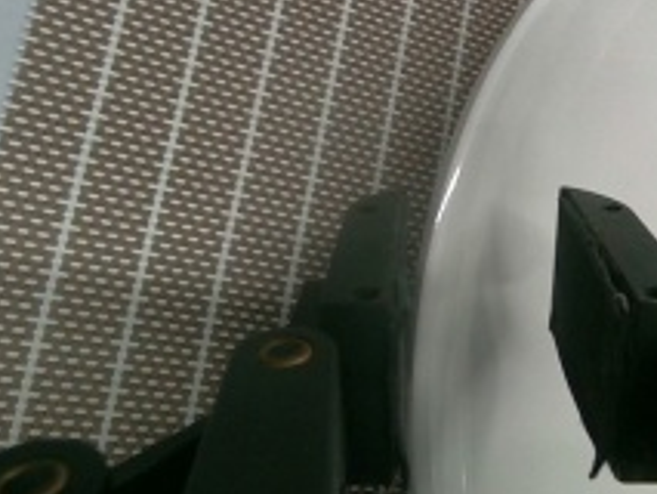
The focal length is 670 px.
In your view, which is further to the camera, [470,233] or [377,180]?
[377,180]

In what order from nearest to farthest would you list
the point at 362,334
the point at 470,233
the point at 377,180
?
the point at 362,334 < the point at 470,233 < the point at 377,180

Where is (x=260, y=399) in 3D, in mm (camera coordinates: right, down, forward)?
(-6, 14, 65)

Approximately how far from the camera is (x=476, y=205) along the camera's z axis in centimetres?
11.1

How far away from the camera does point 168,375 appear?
4.77 inches

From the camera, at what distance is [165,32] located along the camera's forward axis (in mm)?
120

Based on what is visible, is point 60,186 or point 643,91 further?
point 643,91

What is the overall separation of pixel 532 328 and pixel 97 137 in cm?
8.3

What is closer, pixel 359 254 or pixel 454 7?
pixel 359 254

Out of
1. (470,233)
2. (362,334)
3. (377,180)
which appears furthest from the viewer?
(377,180)

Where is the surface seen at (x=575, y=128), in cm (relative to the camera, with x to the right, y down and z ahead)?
(5.0, -2.4, 12.9)

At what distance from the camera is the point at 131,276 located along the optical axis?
0.390ft

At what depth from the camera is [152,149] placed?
12.0 centimetres

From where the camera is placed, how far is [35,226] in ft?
0.376

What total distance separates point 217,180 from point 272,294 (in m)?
0.023

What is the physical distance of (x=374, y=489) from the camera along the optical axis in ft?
0.401

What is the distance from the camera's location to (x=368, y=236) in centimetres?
8.7

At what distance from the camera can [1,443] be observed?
114mm

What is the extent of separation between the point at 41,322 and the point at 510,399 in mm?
80

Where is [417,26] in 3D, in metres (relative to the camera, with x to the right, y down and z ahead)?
(0.018, -0.045, 0.134)

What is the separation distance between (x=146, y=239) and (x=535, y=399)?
0.076 meters

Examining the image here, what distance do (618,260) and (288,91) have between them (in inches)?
2.82

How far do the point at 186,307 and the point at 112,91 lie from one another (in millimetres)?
39
